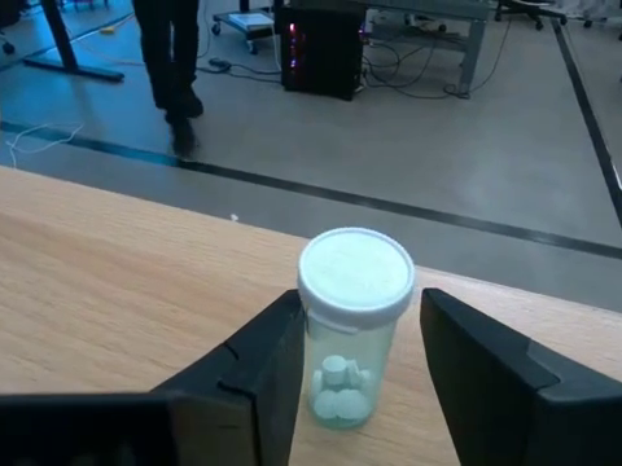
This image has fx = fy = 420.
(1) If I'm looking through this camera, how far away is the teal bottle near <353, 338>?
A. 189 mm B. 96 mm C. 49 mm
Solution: B
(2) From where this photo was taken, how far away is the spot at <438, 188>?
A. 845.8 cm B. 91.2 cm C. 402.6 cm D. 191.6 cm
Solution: D
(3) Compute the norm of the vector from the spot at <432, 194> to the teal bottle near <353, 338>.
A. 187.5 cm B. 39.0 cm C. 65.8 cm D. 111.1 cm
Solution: A
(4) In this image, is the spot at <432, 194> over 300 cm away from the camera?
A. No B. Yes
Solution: A
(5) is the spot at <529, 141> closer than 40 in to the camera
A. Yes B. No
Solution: B
